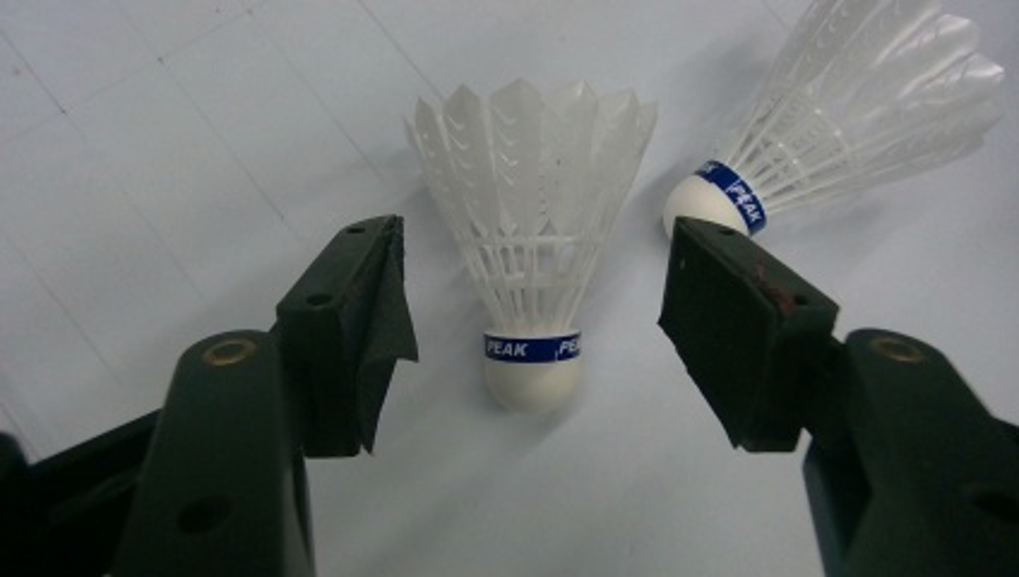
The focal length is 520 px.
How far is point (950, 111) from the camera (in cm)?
13.0
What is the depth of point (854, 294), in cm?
17.3
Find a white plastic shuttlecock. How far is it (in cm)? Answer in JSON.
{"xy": [876, 106], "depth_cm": 13.2}
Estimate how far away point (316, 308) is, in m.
0.075
